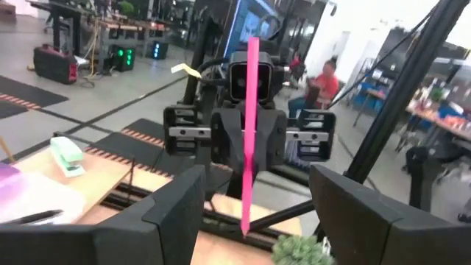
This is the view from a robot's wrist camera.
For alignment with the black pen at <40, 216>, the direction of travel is left.
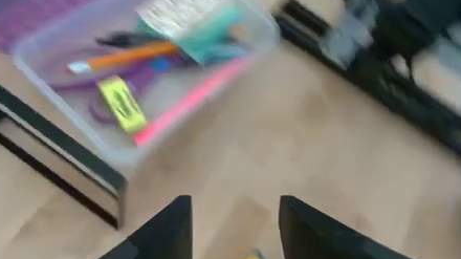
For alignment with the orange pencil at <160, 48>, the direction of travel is left.
